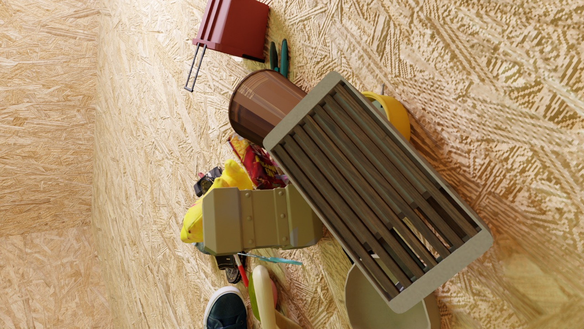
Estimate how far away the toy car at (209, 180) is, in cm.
107.3
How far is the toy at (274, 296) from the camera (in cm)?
88.1
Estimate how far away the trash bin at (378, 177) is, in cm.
46.7
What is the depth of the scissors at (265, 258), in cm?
80.2
